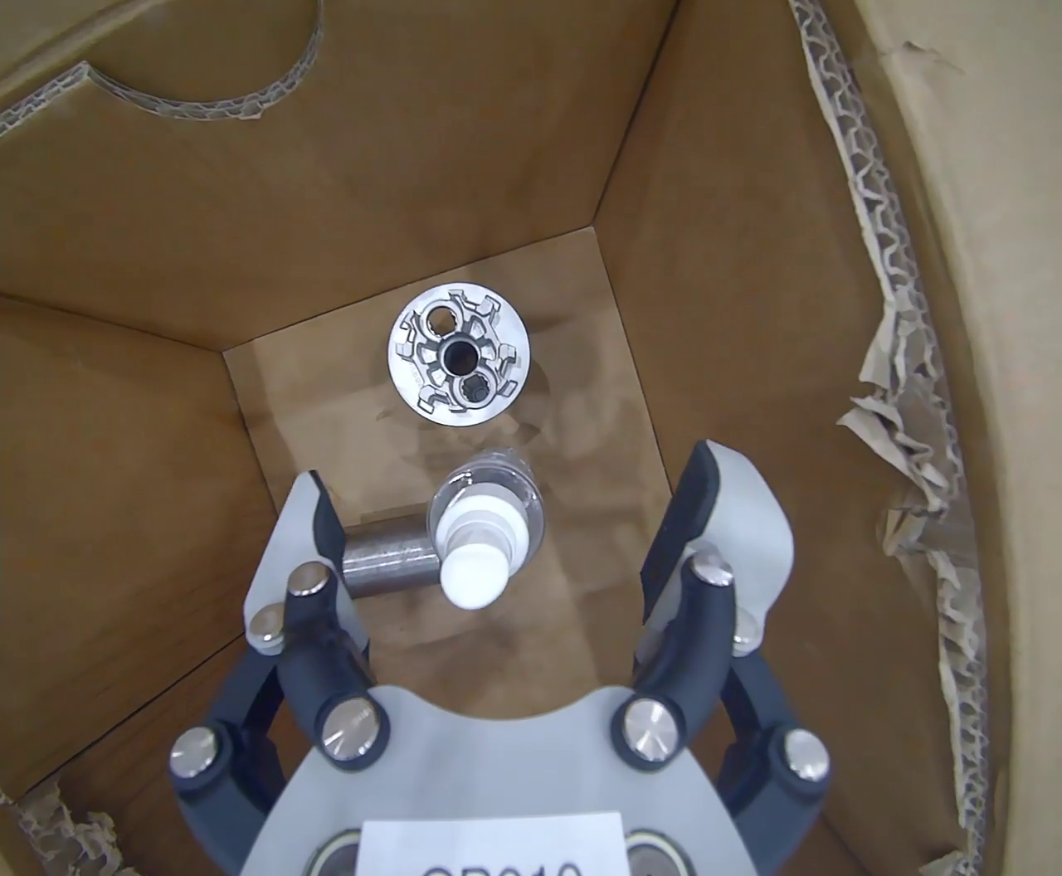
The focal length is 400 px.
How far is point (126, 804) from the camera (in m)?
0.108
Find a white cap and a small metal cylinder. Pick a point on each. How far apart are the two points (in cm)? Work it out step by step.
White cap: at (481, 533), depth ~ 9.3 cm
Small metal cylinder: at (392, 555), depth ~ 18.7 cm
Gap across the image ~ 5.9 cm
Depth gap = 18.7 - 9.3 = 9.4 cm
Straight-line distance = sqrt(gap across the image**2 + depth gap**2) = sqrt(5.9**2 + 9.4**2) = 11.1 cm
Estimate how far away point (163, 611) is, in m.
0.143
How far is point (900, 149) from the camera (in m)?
0.062
